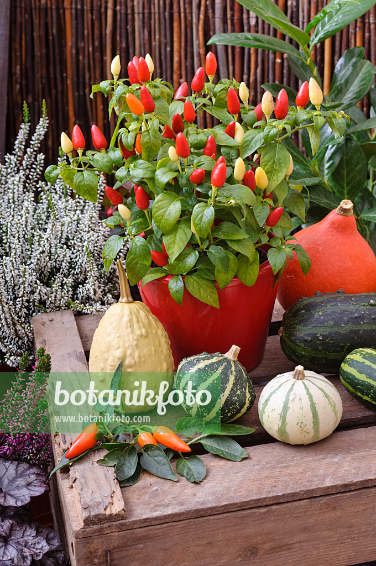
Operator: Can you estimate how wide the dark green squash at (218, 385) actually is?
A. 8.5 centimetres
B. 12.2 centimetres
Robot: A
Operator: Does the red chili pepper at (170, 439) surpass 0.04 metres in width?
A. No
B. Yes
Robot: A
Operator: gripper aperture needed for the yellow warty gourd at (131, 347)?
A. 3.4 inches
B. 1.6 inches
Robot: A
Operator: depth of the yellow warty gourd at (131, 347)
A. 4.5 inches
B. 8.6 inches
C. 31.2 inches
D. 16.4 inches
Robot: C
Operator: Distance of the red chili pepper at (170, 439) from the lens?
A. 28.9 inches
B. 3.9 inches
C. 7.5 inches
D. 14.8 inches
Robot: A
